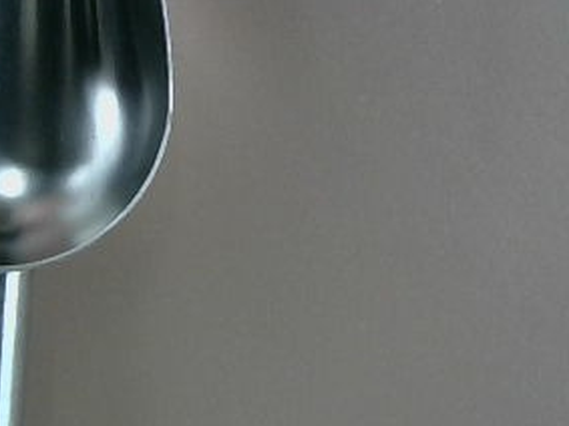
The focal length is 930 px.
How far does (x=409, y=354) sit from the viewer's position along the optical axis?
0.317m

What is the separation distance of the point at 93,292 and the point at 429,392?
118 millimetres

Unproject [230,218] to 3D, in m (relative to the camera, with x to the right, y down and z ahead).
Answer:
(-0.018, 0.002, 0.310)

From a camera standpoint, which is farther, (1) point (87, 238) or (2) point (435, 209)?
(2) point (435, 209)

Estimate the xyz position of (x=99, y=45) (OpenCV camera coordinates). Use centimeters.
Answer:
(-5.7, -5.1, 28.2)

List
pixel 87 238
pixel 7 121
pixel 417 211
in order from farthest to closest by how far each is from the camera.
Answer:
pixel 417 211 > pixel 7 121 > pixel 87 238

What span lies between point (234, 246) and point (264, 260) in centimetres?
1.1

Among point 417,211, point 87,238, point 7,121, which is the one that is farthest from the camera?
point 417,211

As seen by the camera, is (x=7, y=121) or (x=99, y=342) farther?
(x=99, y=342)

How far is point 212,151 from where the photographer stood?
0.306m

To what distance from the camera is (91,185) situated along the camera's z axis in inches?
11.17

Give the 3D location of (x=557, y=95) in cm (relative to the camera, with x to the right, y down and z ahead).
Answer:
(9.1, -3.9, 30.6)

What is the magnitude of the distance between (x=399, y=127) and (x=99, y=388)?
134 millimetres

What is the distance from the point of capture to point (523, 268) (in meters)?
0.314

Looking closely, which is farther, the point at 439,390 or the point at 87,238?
the point at 439,390

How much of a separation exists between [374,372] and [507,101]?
101mm

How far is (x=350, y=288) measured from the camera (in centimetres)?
31.4

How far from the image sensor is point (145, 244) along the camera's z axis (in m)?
0.310

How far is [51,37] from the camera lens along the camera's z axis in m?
0.286

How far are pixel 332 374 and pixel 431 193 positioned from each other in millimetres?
70

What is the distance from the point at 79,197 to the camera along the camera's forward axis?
0.928 ft

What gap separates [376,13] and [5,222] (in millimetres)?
135

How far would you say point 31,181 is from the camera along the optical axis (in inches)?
11.32
